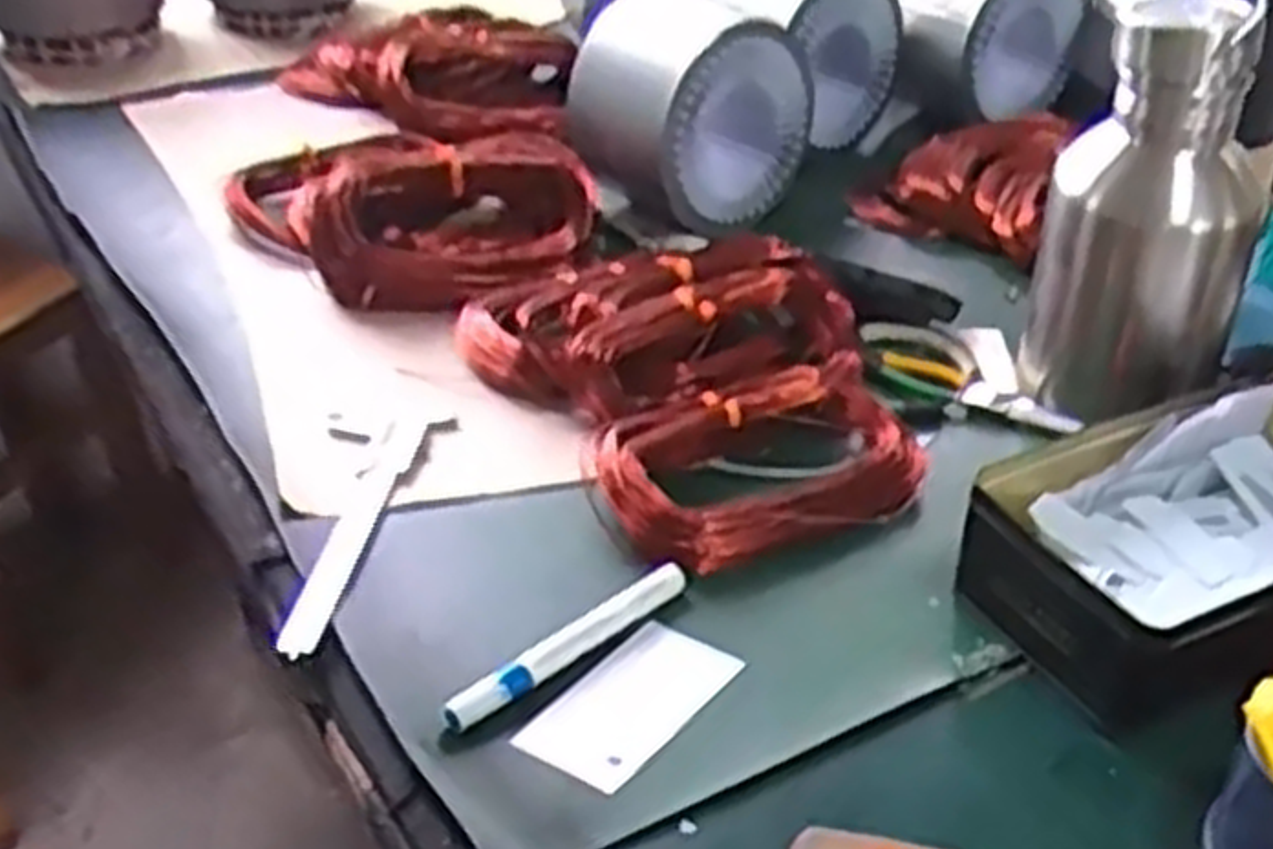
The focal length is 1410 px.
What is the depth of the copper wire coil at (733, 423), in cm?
79.2
